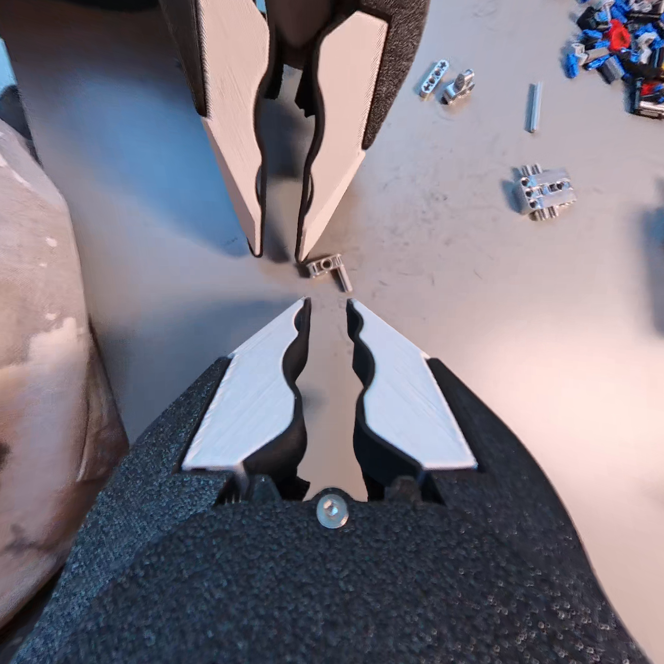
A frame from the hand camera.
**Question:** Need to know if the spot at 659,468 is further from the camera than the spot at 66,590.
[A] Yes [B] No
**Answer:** [A]

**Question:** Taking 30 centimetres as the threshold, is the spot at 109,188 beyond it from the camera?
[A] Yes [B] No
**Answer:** [B]

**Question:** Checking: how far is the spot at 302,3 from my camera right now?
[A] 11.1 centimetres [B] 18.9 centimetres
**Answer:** [A]

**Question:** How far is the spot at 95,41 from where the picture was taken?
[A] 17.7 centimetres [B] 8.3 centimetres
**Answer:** [A]

